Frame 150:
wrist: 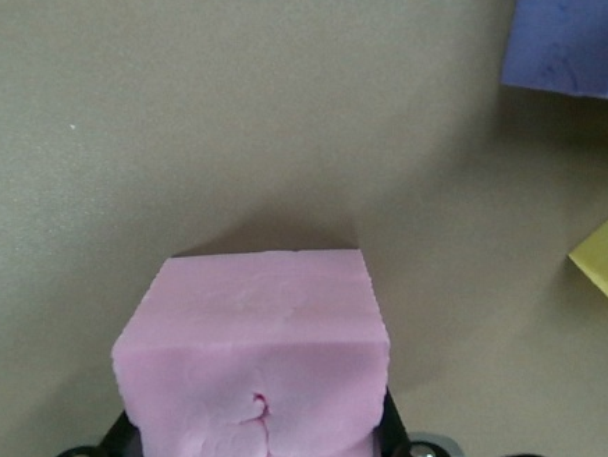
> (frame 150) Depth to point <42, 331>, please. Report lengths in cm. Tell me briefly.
18.4 centimeters from the camera.
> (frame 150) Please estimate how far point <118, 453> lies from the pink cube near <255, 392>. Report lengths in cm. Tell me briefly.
Around 3.3 centimeters.
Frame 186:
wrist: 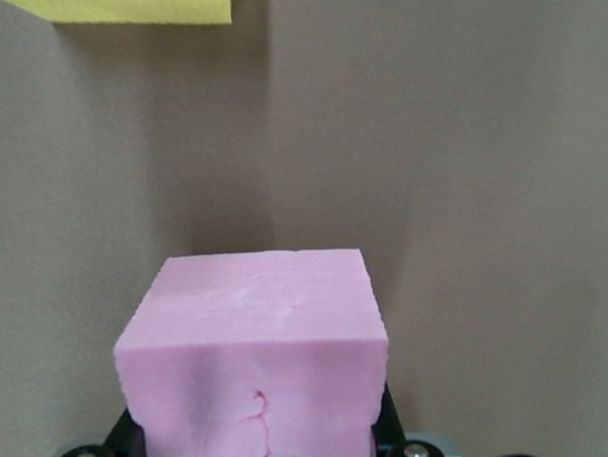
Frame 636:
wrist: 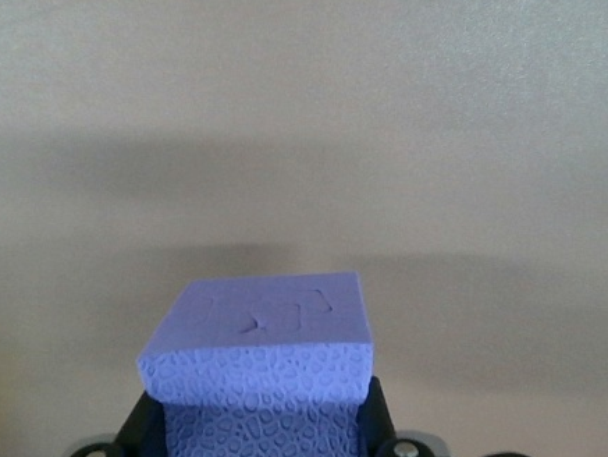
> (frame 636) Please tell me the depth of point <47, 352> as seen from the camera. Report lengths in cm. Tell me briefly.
Around 29.7 centimeters.
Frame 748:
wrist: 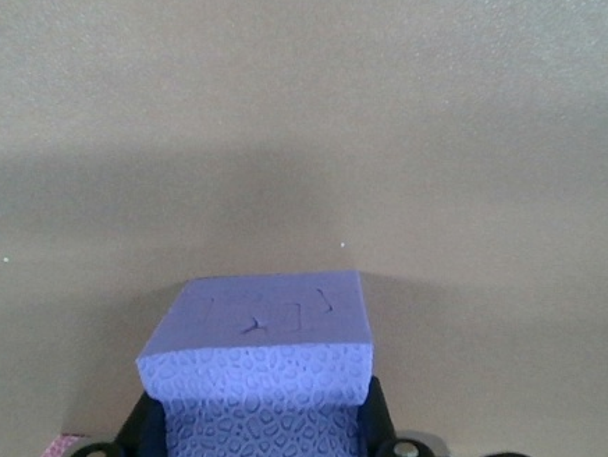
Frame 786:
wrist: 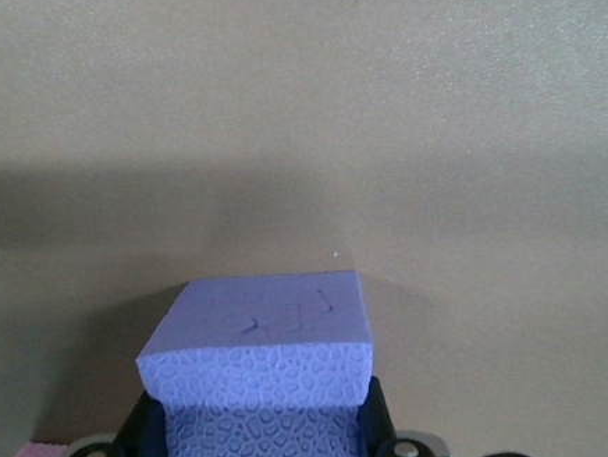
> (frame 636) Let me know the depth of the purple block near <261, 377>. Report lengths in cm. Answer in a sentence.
Its depth is about 13.8 centimeters.
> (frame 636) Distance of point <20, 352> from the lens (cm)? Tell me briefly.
Close to 29.9 centimeters.
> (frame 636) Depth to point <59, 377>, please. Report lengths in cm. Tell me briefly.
Estimated at 30.1 centimeters.
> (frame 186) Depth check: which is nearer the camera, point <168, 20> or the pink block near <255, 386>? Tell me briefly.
The pink block near <255, 386>, by the look of it.
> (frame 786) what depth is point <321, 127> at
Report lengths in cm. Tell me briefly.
Close to 18.3 centimeters.
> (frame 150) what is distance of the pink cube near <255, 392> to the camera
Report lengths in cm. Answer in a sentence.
The depth is 12.5 centimeters.
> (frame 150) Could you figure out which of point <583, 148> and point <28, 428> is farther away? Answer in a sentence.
Point <28, 428> is farther.
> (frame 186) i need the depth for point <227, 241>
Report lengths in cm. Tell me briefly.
19.7 centimeters from the camera.
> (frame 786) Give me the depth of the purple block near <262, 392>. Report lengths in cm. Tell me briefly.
About 13.8 centimeters.
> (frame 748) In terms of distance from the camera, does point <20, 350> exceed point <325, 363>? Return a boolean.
True
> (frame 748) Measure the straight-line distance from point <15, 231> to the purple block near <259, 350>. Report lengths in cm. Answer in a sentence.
It comes to 11.5 centimeters.
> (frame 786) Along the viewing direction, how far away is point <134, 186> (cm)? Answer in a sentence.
Its depth is about 18.7 centimeters.
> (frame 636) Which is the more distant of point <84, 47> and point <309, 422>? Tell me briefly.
Looks like point <84, 47>.
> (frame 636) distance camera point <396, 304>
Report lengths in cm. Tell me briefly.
Roughly 27.6 centimeters from the viewpoint.
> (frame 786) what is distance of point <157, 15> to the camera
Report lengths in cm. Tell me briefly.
Depth: 17.7 centimeters.
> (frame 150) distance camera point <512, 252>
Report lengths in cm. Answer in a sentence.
I'd estimate 17.7 centimeters.
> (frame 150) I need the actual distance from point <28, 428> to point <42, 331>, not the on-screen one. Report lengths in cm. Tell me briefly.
Estimated: 4.0 centimeters.
